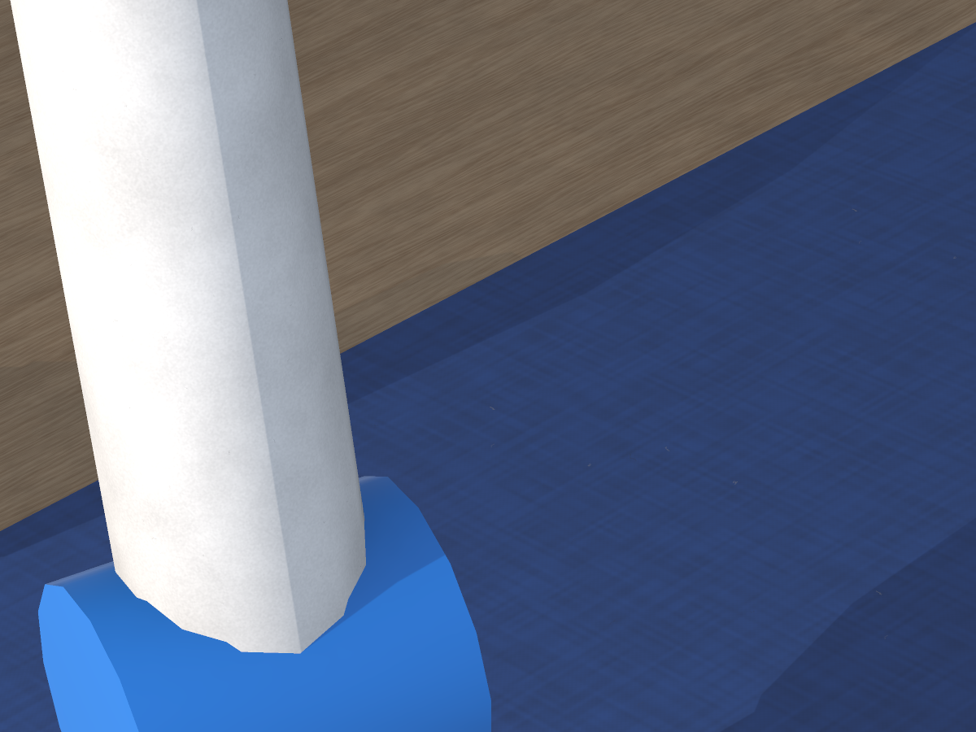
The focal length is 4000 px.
depth at the surface at (33, 540) = 55.3 inches
Euclidean the surface at (669, 76)–the surface at (322, 268) = 82.8 inches
deeper object, the surface at (67, 563) vs the surface at (228, 184) = the surface at (67, 563)
distance from camera to the surface at (669, 76) = 122.2 inches
